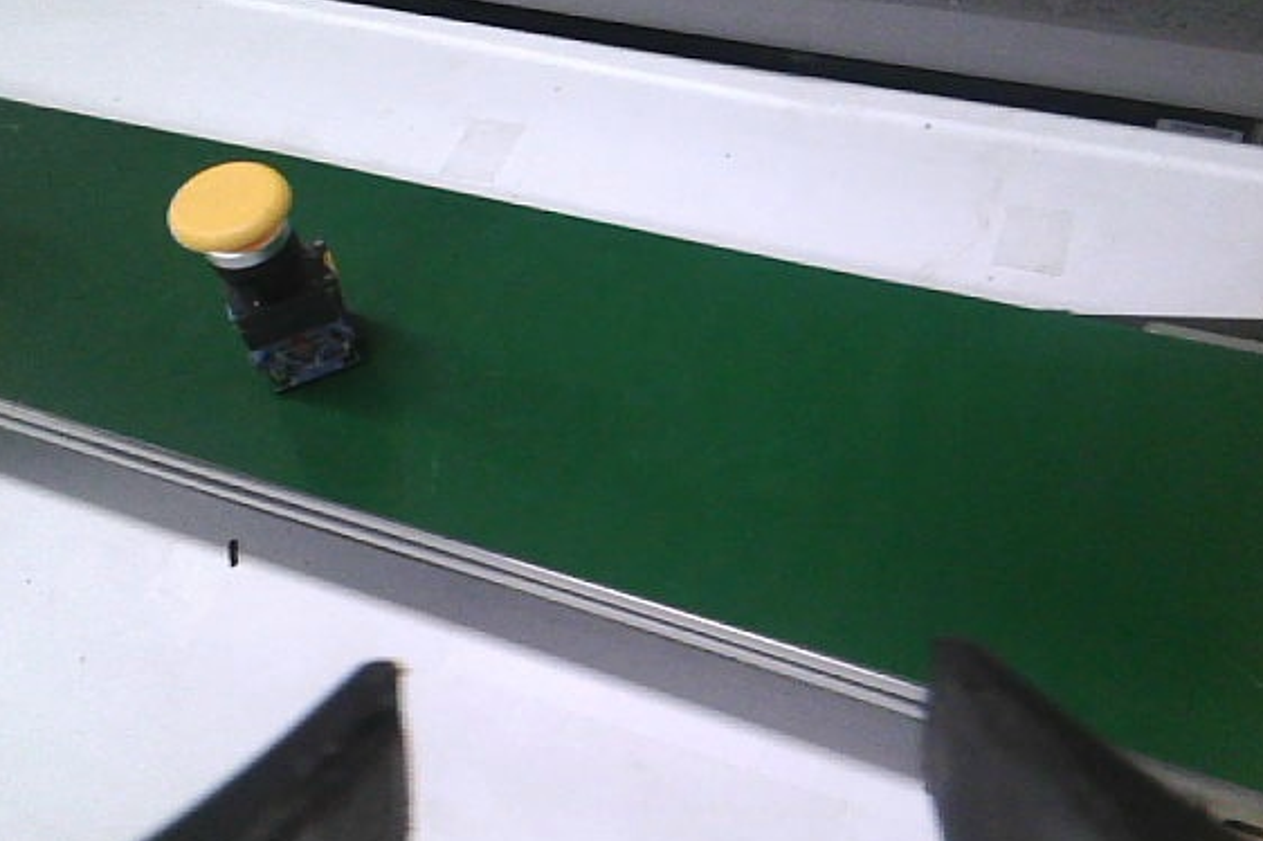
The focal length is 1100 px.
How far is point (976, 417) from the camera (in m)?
0.359
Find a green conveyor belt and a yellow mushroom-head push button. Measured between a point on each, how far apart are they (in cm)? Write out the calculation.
Green conveyor belt: pixel (852, 468), depth ≈ 35.3 cm
Yellow mushroom-head push button: pixel (228, 212), depth ≈ 33.1 cm
Offset across the image ≈ 20.5 cm
Depth offset = 35.3 − 33.1 = 2.2 cm
Total distance = √(offset across the image² + depth offset²) = √(20.5² + 2.2²) = 20.6 cm
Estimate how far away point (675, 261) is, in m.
0.413
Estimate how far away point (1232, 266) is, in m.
0.474
